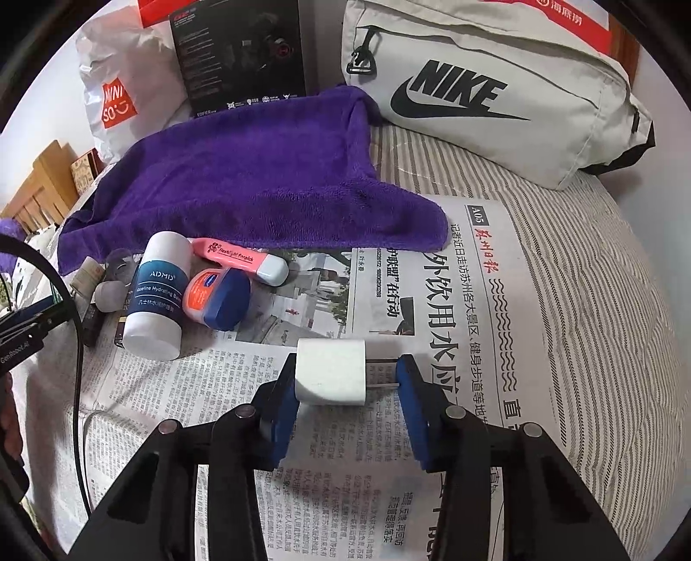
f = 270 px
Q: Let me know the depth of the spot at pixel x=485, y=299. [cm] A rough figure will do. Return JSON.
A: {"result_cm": 14}
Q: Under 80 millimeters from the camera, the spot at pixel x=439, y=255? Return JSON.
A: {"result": false}
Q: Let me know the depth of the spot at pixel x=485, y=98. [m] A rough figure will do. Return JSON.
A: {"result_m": 0.18}
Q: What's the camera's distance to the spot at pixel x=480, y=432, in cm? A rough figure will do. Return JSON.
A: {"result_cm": 6}
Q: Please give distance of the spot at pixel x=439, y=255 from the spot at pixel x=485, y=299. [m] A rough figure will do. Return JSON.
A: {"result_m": 0.04}
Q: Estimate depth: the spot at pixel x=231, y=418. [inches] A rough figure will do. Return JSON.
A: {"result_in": 3}
